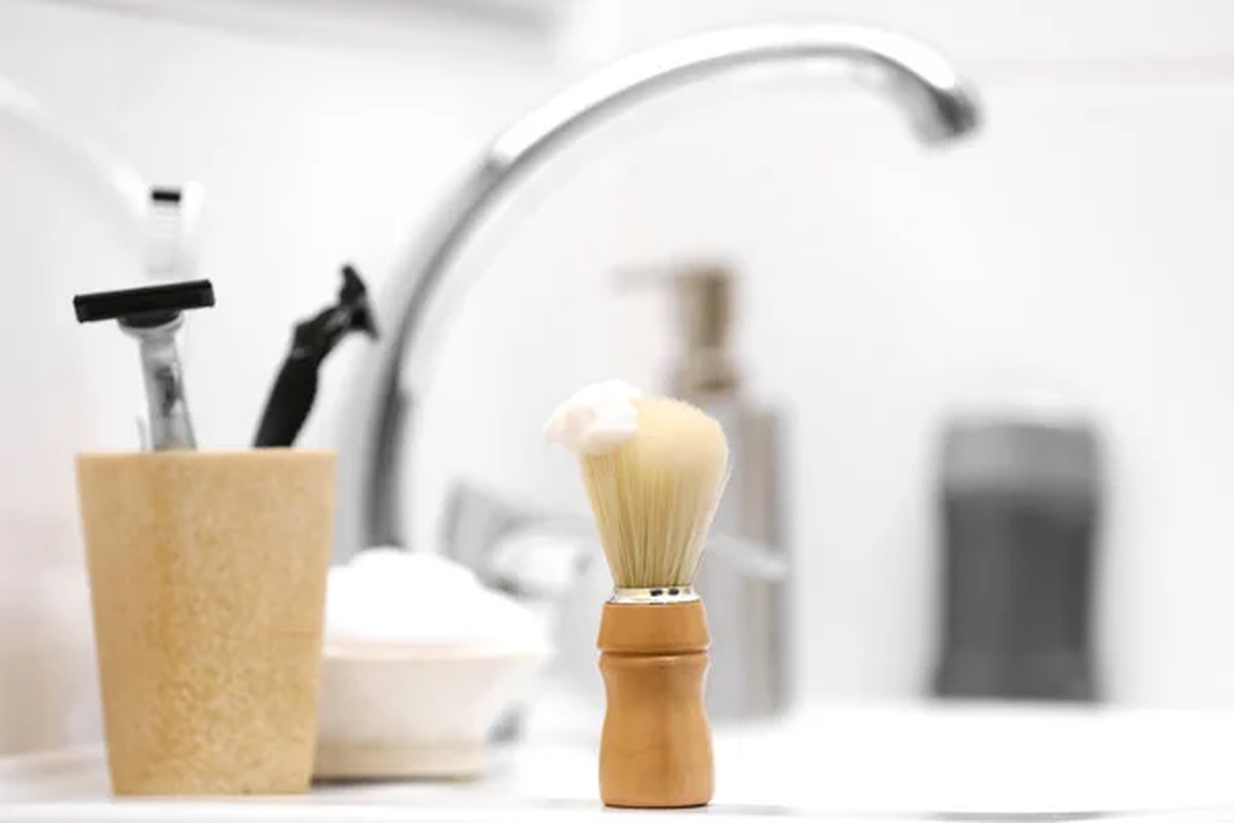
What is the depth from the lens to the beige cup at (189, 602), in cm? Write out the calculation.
Opposite edges: (204, 452), (204, 795)
Real size across the view ≈ 9.8 cm
Size in pixels = 795 - 452 = 343 px
Focal length ≈ 3540 px
Distance from the camera = focal length · real size / size in pixels = 3540 · 9.8 / 343 = 101.1 cm
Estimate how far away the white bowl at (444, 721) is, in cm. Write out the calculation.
Opposite edges: (322, 668), (542, 666)
Real size across the view ≈ 6.7 cm
Size in pixels = √((542 - 322)² + (668 - 666)²) = 220 px
Distance from the camera = focal length · real size / size in pixels = 3540 · 6.7 / 220 = 107.8 cm
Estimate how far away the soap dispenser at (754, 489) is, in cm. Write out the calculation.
Opposite edges: (679, 265), (771, 716)
Real size across the view ≈ 17.8 cm
Size in pixels = √((771 - 679)² + (716 - 265)²) = 460 px
Distance from the camera = focal length · real size / size in pixels = 3540 · 17.8 / 460 = 137.0 cm
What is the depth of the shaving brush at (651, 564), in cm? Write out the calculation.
Opposite edges: (624, 382), (685, 807)
Real size across the view ≈ 11.7 cm
Size in pixels = √((685 - 624)² + (807 - 382)²) = 429 px
Distance from the camera = focal length · real size / size in pixels = 3540 · 11.7 / 429 = 96.5 cm
